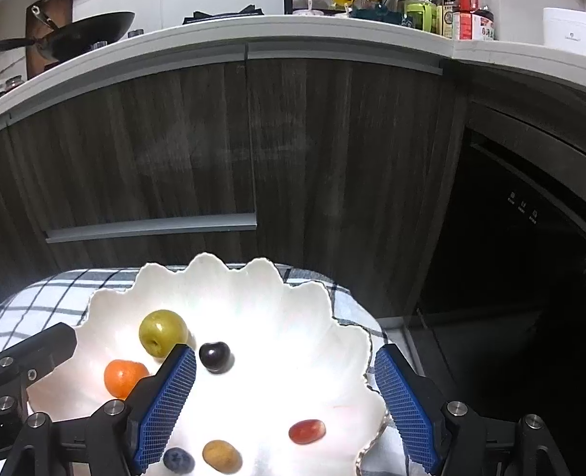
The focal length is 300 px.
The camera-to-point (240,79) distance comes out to 45.9 cm.
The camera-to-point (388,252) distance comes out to 67.8 cm.
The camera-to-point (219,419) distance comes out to 20.9 cm.
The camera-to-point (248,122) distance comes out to 50.4 cm.
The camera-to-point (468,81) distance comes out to 42.3 cm.
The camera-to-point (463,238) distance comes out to 50.7 cm.
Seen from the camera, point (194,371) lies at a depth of 11.1 cm.
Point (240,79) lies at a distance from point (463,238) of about 50.0 cm.
